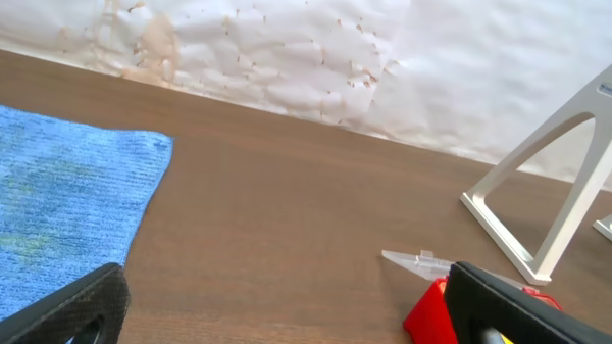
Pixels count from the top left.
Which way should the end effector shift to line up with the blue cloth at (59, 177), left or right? left
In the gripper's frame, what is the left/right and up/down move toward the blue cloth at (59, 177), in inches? left 9.1; down 3.3
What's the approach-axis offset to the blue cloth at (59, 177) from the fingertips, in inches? 7.8
